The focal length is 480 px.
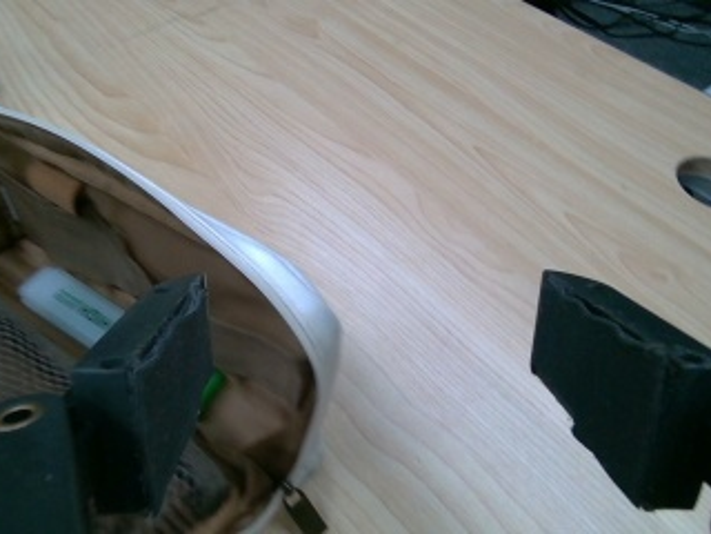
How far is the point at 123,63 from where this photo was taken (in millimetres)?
372

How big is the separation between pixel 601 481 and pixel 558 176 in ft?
0.619

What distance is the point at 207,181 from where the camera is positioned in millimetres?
308

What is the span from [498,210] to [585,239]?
5.3 centimetres

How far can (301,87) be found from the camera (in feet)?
1.195

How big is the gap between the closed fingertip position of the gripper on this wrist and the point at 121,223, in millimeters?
130

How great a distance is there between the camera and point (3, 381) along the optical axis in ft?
0.558

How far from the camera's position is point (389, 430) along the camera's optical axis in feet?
0.745

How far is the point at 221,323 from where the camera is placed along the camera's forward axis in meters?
0.186

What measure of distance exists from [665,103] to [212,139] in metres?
0.337

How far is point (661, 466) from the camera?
72 mm

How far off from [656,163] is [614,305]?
0.308m

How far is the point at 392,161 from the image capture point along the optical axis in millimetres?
326

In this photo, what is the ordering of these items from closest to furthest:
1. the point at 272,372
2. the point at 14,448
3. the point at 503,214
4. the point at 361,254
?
the point at 14,448
the point at 272,372
the point at 361,254
the point at 503,214

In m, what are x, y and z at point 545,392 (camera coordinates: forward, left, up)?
(0.242, -0.093, -0.062)

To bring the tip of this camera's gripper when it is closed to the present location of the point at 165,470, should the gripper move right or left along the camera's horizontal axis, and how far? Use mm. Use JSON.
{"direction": "left", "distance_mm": 32}

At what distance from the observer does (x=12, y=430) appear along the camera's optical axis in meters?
0.058

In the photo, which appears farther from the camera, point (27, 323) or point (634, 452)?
point (27, 323)

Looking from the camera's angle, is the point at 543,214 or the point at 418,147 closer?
the point at 543,214

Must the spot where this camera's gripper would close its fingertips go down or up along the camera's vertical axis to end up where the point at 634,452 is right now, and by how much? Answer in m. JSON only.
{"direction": "down", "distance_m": 0.021}

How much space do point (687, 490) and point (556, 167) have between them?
28.8 cm

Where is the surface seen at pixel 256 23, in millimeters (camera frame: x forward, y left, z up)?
(411, 86, 210)

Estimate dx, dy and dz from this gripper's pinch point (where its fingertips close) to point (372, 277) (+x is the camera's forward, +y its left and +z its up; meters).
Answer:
(0.161, -0.006, 0.001)

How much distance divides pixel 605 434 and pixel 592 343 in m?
0.015

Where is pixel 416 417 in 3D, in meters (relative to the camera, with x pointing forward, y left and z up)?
(0.231, -0.029, -0.071)

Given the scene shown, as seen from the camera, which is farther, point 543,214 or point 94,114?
point 94,114

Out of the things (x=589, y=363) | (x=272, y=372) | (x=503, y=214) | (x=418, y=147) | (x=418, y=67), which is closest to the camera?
(x=589, y=363)
